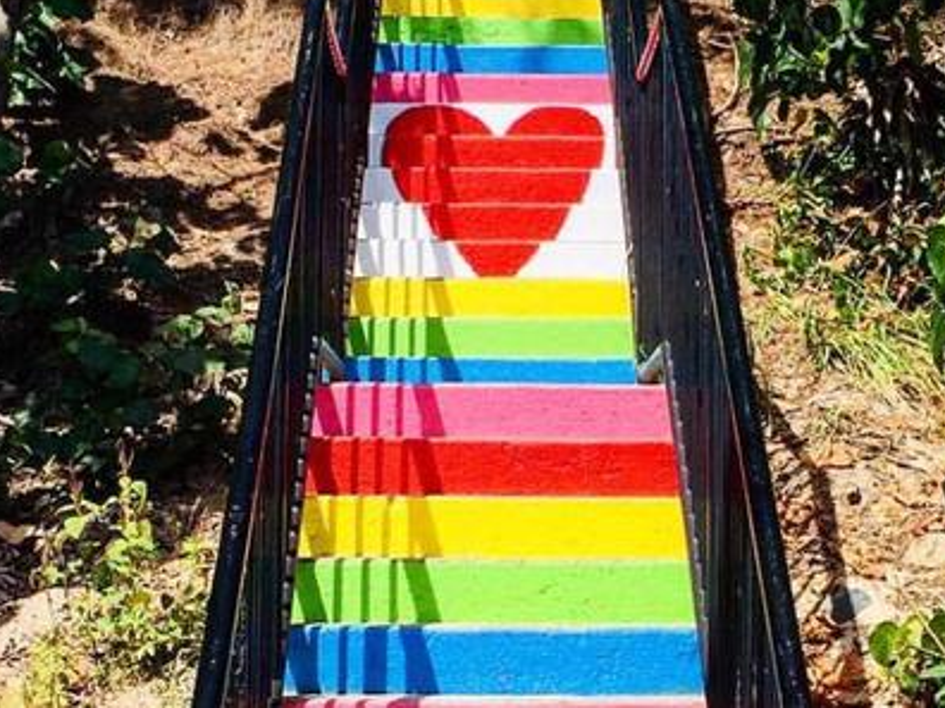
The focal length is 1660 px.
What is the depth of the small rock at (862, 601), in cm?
541.8
